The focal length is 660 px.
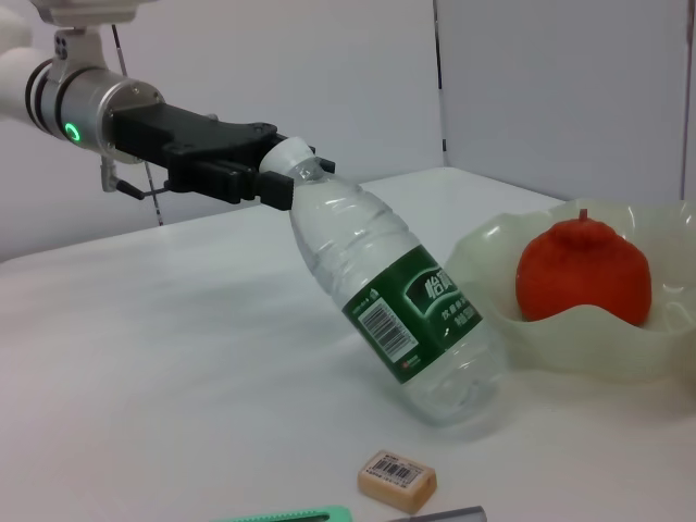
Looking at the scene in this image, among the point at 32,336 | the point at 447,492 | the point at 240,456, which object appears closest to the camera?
the point at 447,492

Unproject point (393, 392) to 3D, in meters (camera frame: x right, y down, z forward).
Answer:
(0.023, 0.080, 0.407)

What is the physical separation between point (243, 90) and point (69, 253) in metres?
0.28

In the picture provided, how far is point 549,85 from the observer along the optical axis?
708 millimetres

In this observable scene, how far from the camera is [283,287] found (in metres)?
0.58

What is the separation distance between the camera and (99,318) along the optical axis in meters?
0.57

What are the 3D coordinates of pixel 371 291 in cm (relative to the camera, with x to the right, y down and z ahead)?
(0.8, 1.6, 34.8)

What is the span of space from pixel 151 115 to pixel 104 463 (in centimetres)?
20.8

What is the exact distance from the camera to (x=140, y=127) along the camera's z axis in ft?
1.31

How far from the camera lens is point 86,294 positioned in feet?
2.05

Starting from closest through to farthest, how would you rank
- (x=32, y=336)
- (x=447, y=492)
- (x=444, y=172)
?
(x=447, y=492)
(x=32, y=336)
(x=444, y=172)

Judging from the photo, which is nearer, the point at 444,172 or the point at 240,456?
the point at 240,456

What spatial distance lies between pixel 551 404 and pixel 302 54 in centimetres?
59.7

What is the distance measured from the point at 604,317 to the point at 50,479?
0.31 meters

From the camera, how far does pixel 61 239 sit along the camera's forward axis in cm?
79.5

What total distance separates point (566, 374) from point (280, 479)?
0.18 meters

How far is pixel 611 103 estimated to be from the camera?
24.99 inches

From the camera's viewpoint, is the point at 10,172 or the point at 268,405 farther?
the point at 10,172

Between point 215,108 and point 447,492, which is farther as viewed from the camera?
point 215,108

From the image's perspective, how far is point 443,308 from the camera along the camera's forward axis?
348 millimetres

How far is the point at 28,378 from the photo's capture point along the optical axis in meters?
0.48

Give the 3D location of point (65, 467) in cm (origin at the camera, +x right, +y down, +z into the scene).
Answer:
(-16.3, 11.6, 37.5)
